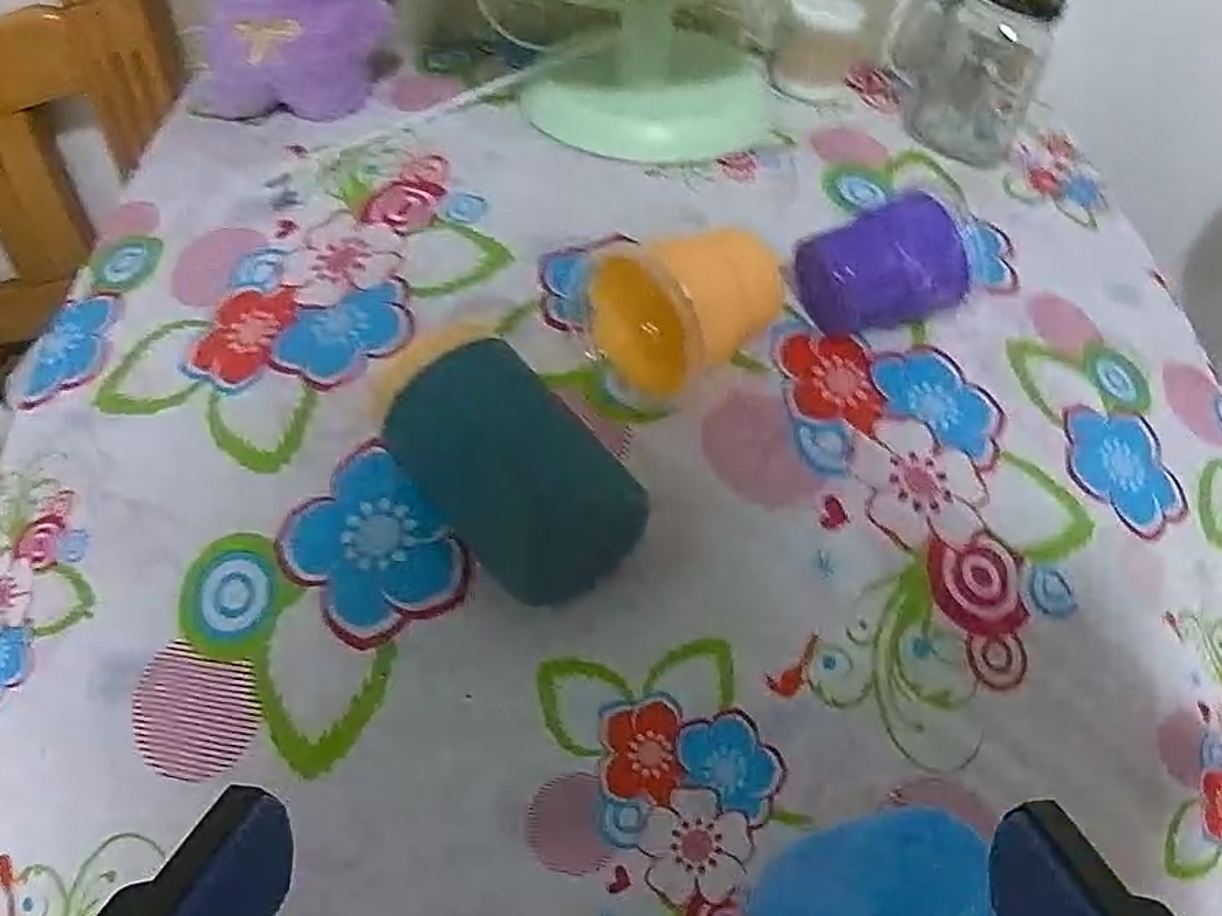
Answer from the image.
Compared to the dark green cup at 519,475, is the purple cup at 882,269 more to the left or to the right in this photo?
right
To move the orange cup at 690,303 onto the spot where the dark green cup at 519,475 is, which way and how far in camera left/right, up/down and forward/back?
65 mm left; 74 mm down; 32 mm back
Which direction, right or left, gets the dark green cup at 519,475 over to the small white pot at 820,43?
right
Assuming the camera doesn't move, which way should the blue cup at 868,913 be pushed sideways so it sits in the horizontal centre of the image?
left
